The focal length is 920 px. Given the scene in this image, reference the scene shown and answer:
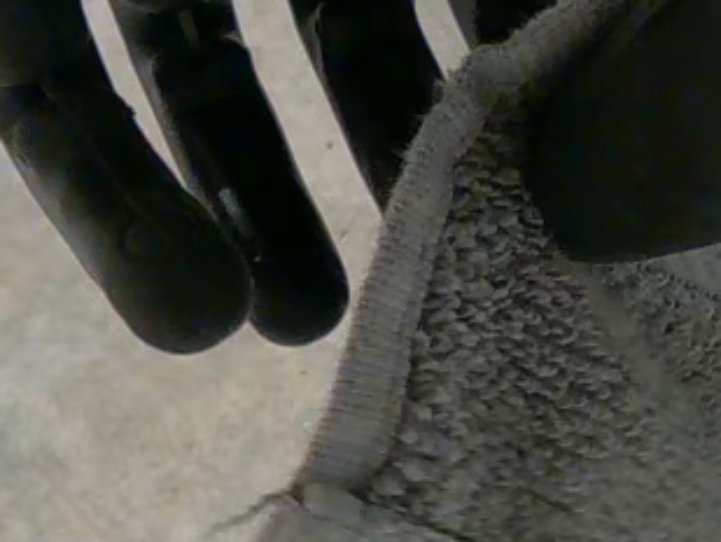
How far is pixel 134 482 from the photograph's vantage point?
69.6cm

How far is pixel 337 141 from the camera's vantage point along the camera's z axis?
71.7 cm

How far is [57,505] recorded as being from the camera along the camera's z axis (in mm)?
692

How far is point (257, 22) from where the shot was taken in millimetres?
717

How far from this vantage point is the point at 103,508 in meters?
0.694
